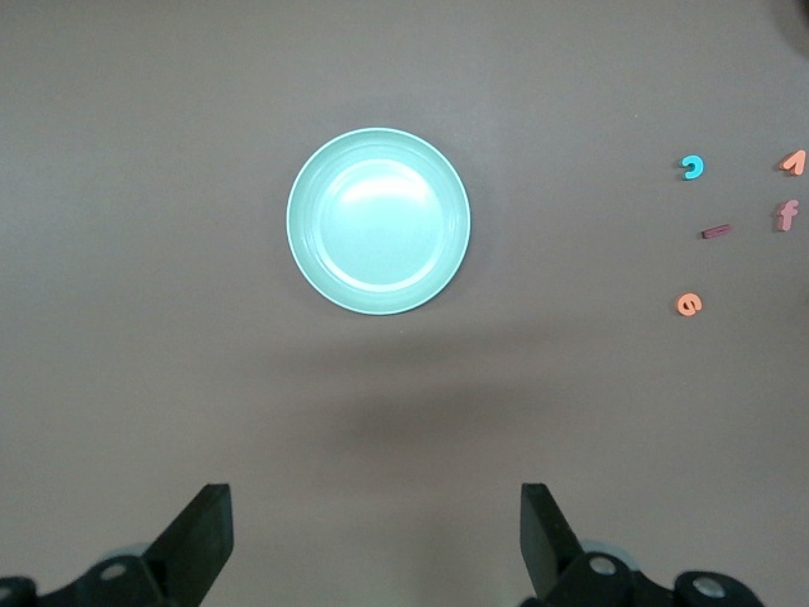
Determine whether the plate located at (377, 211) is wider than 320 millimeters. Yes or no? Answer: no
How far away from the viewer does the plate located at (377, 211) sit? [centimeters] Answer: Around 53.9 centimeters.
